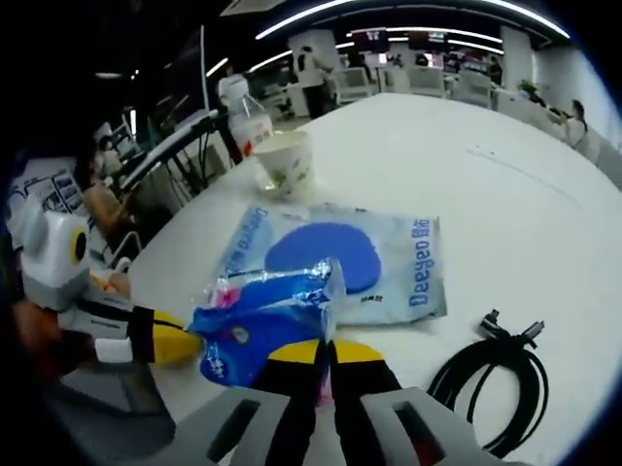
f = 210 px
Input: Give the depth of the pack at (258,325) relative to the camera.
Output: Approximately 13 cm.
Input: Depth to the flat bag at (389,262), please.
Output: The camera is 17 cm from the flat bag at (389,262).
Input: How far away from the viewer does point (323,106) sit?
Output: 276 cm, roughly.
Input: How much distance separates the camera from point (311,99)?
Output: Roughly 264 cm from the viewpoint.
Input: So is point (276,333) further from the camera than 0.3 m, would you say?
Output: no
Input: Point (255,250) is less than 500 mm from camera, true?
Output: yes
